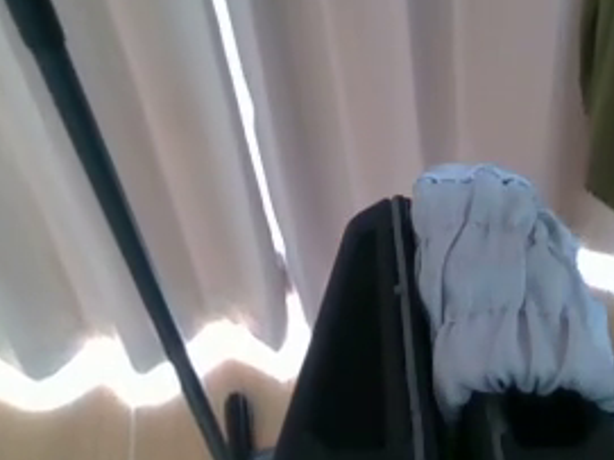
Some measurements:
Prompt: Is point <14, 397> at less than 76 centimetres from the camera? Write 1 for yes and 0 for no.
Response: 0

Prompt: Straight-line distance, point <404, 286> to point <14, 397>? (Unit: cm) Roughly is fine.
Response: The distance is about 129 centimetres.

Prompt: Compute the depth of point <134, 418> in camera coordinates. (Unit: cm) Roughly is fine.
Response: 121 centimetres.

